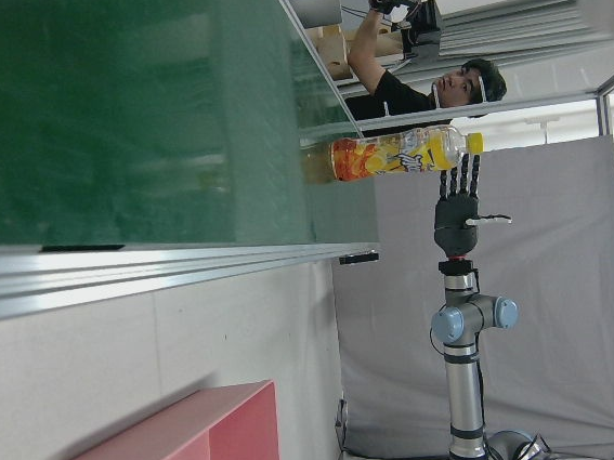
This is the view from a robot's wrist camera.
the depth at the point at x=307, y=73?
Close to 614 mm.
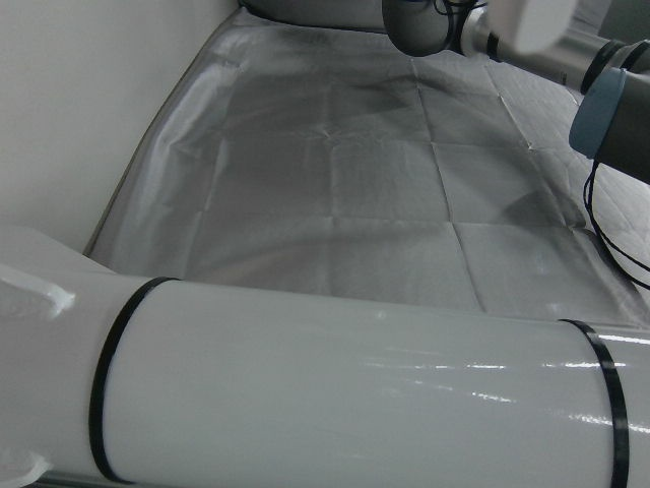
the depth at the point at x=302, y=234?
Close to 642 mm.
